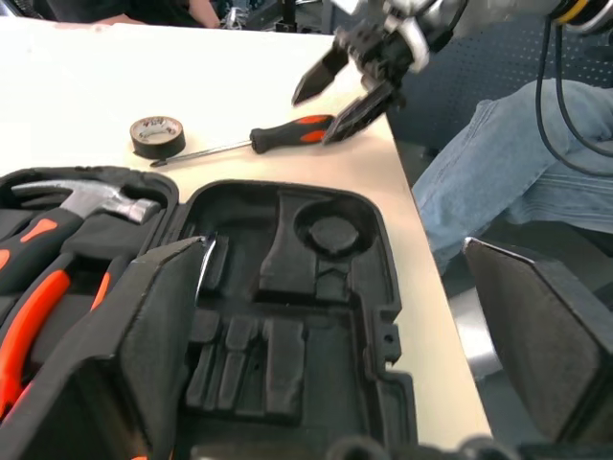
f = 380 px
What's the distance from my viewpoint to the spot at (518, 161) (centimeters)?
about 71.9 centimeters
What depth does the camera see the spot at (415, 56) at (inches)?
about 12.6 inches
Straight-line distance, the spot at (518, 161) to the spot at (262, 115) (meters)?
about 0.555 meters
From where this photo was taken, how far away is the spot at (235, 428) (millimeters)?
about 184 millimeters
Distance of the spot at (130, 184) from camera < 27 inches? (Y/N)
Y
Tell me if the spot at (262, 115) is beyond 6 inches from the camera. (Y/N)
Y
